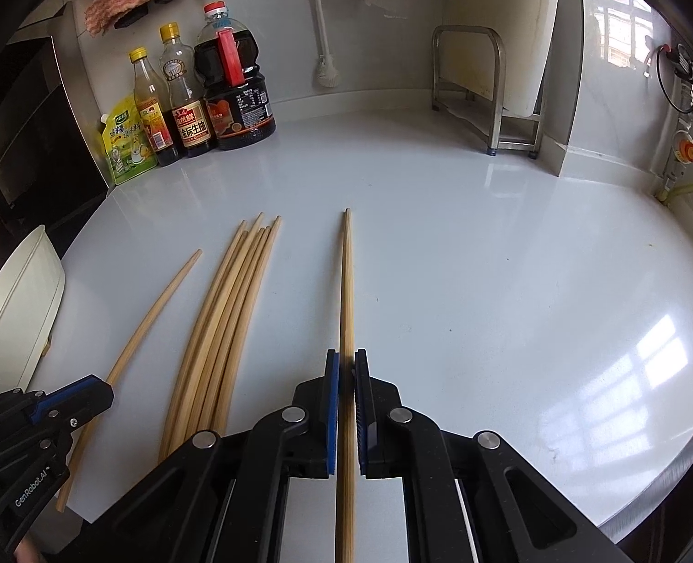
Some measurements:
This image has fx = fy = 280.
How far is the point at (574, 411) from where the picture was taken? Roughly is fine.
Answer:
4 in
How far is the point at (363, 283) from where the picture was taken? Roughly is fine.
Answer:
7 in
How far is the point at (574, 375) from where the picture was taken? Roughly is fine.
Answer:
5 in
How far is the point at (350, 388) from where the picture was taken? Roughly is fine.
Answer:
4 in
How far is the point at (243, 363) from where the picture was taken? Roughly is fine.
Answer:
6 in
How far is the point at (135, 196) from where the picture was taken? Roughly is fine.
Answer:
14 in
